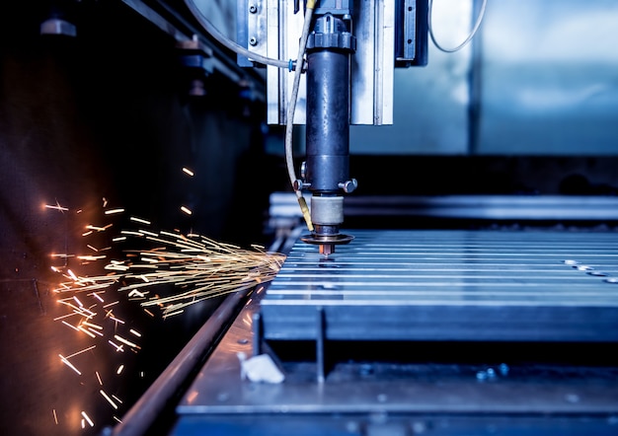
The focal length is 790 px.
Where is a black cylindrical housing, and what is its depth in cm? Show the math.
Pixel: (328, 119)
Endpoints: (327, 192), (329, 49)
Span in pixels = sqrt((329 - 327)^2 + (192 - 49)^2) = 143 px
Physical span ≈ 18.0 cm
Depth = focal length * physical span / span in pixels = 790 * 18.0 / 143 = 99.4 cm
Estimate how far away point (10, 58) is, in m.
0.928
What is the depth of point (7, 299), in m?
0.929
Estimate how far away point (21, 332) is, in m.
0.949
